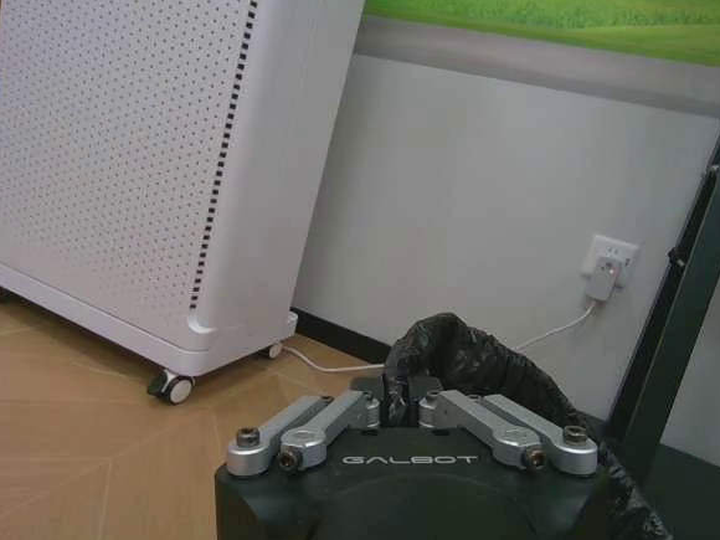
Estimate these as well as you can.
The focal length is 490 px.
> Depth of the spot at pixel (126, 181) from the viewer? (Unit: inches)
Approximately 31.0 in.
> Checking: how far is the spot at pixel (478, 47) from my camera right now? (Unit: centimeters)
Approximately 101.7 cm.
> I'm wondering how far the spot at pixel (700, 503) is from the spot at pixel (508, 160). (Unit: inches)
Approximately 27.0 in.
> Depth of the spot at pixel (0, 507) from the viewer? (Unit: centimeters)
Approximately 52.8 cm.
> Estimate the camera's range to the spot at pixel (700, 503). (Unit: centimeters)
Approximately 74.4 cm.
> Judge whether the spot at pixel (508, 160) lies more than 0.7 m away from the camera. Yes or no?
Yes.
